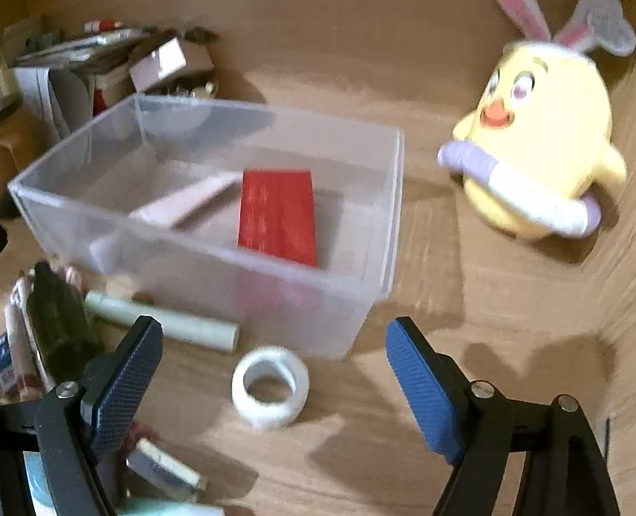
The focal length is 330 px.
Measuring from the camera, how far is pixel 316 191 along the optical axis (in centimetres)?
29.5

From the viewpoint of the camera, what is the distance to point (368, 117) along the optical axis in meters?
0.36

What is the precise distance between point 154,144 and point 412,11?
1.005 feet

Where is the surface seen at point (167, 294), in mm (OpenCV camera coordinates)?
(-95, 25, 194)

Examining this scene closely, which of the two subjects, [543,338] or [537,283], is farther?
[537,283]

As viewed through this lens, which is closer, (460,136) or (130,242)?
(130,242)

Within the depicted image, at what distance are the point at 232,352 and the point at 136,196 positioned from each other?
0.19 m

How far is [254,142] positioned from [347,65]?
0.15m

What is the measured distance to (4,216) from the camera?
0.756 ft

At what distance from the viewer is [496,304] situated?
0.23m

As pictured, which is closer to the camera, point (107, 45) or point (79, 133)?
point (79, 133)

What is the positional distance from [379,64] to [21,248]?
0.41 metres

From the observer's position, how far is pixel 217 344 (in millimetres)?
179

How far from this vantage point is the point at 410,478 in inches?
5.64

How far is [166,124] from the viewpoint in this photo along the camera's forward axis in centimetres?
27.7

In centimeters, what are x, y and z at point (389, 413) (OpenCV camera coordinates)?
(4.2, 8.8, 17.0)

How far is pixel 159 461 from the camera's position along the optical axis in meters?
0.12

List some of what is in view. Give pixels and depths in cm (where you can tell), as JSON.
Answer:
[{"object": "plush chick", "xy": [542, 148], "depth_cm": 19.6}, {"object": "glossy red packet", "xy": [277, 215], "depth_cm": 23.8}, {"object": "white tape ring", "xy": [270, 387]}, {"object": "wooden desk", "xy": [386, 470], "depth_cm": 14.6}]
